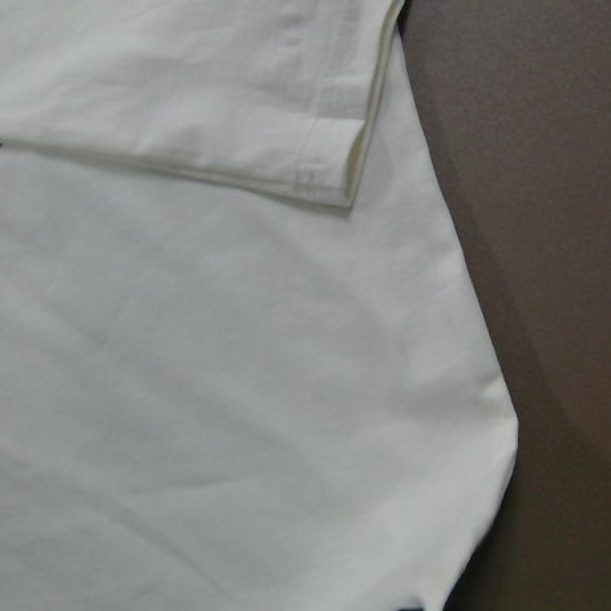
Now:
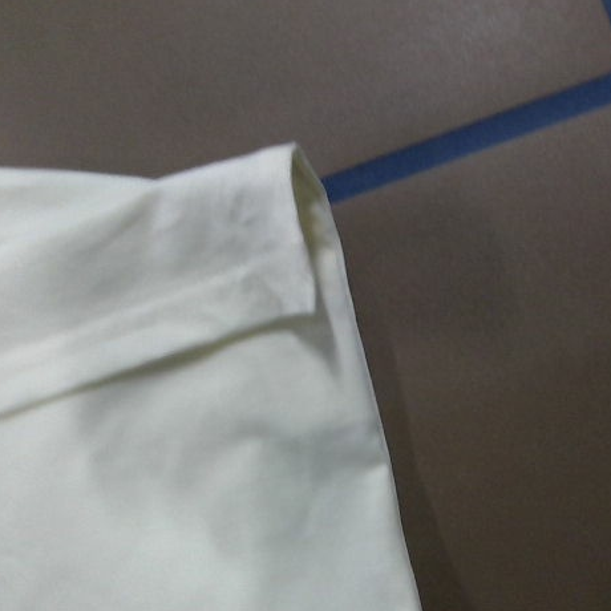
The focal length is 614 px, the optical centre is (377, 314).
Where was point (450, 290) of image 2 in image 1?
out of view
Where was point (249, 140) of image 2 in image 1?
out of view
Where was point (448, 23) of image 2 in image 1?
out of view
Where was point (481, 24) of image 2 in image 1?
out of view
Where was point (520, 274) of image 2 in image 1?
out of view
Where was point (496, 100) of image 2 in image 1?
out of view
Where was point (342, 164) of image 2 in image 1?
out of view
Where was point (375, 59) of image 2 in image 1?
out of view
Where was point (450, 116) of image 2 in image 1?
out of view
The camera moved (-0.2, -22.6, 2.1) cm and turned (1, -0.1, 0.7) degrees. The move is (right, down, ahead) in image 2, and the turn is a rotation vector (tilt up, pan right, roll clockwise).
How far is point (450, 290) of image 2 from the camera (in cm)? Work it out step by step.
In image 1: out of view, so can't triangulate
Depth by eye ≈ 20.5 cm
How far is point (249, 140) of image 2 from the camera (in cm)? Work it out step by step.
In image 1: out of view, so can't triangulate
Depth by eye ≈ 22.0 cm
